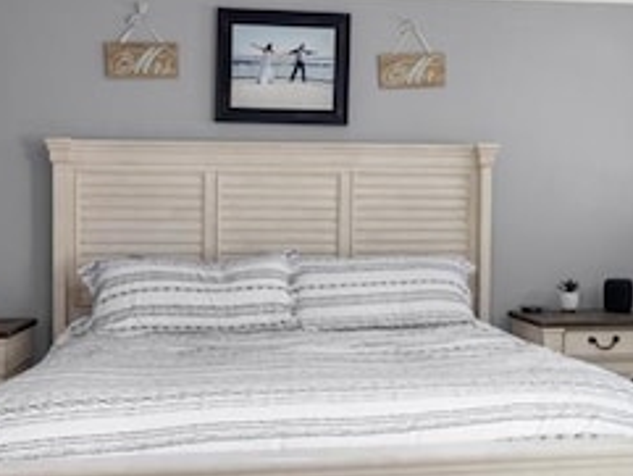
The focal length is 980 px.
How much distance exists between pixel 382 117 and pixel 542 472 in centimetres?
267

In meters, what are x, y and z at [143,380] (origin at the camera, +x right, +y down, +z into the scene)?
(-0.43, 0.35, 2.40)

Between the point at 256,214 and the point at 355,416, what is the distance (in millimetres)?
2242

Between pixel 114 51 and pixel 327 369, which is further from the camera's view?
pixel 114 51

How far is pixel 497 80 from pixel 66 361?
259 centimetres

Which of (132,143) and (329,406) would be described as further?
(132,143)

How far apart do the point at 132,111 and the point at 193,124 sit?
0.26 m

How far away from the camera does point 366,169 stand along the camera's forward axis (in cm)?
437

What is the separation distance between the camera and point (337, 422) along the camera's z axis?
2127 millimetres

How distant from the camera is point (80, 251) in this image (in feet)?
13.8

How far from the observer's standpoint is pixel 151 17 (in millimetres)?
4372

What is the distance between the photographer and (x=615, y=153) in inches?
183

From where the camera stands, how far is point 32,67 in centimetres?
432

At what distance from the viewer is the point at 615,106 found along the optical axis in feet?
15.3

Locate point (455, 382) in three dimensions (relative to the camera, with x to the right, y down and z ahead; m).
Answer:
(0.34, 0.35, 2.34)

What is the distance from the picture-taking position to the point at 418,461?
6.49 ft

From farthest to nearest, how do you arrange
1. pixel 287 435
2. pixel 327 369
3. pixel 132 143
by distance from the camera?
pixel 132 143
pixel 327 369
pixel 287 435

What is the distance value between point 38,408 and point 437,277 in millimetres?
2076

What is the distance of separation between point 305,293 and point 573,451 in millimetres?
1794

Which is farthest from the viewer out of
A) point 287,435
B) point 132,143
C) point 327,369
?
point 132,143

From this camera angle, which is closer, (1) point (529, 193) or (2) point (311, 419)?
(2) point (311, 419)

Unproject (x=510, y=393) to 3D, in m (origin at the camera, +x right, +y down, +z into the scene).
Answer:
(0.45, 0.36, 2.24)

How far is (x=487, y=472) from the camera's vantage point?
2012 millimetres
